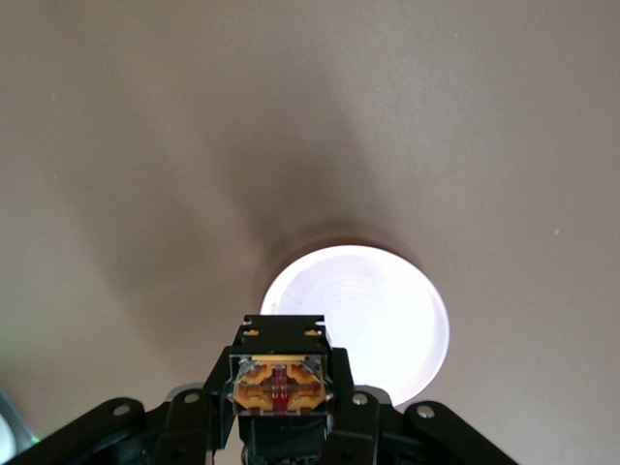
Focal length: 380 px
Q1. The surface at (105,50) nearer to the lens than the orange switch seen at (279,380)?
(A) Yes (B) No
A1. (B) No

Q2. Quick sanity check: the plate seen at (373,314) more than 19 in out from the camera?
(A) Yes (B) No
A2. (B) No

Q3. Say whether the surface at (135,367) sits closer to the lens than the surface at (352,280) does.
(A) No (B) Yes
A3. (A) No

